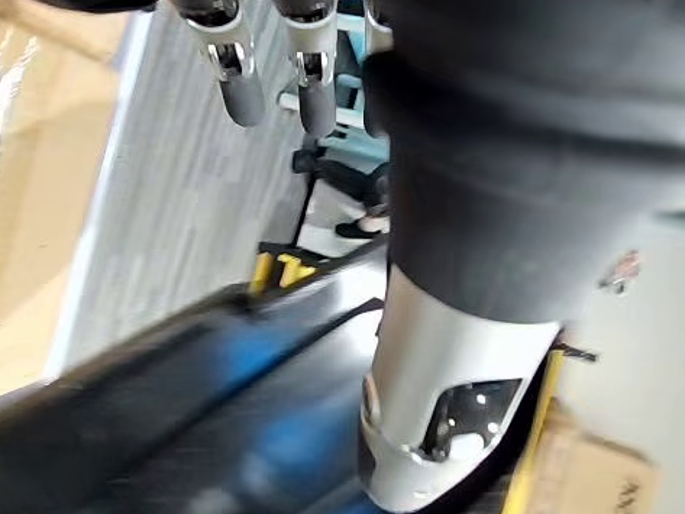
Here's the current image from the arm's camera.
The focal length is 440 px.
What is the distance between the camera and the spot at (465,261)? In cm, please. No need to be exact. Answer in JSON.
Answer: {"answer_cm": 9}
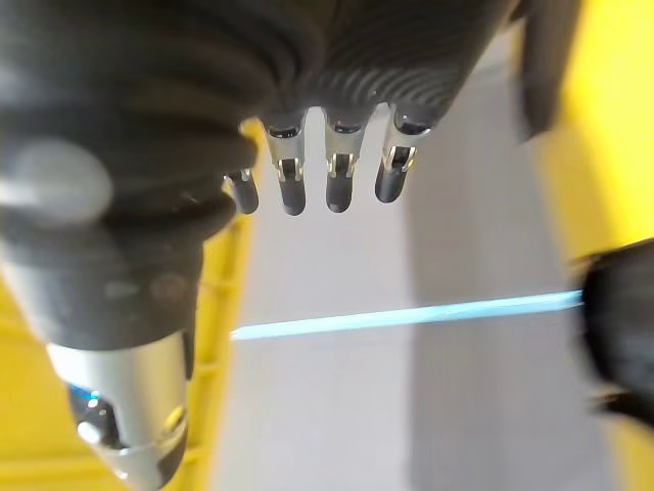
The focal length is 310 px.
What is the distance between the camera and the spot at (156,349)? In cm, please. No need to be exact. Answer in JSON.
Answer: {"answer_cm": 12}
